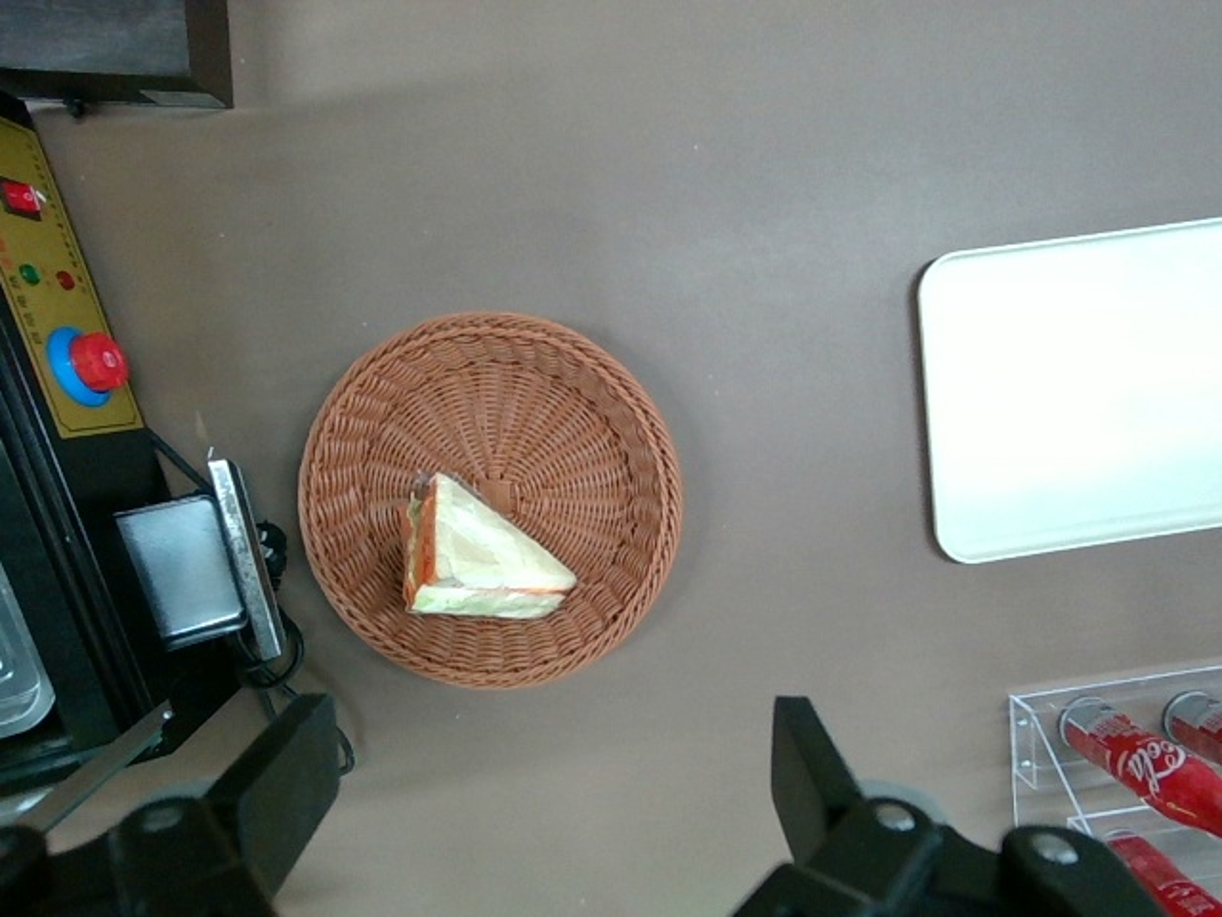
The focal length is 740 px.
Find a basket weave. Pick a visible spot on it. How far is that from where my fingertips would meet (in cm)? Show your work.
Where the fingertips would meet: at (561, 706), depth ≈ 16.3 cm
Basket weave: at (503, 402), depth ≈ 59.4 cm
Ahead = object depth − fingertip depth = 59.4 − 16.3 = 43.1 cm
Right of the fingertips ≈ -7.8 cm
Down from the fingertips ≈ -10.6 cm
Distance = √(ahead² + right² + down²) = √(43.1² + (-7.8)² + (-10.6)²) = 45.1 cm
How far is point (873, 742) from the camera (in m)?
0.67
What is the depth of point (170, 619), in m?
0.56
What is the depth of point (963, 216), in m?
0.61
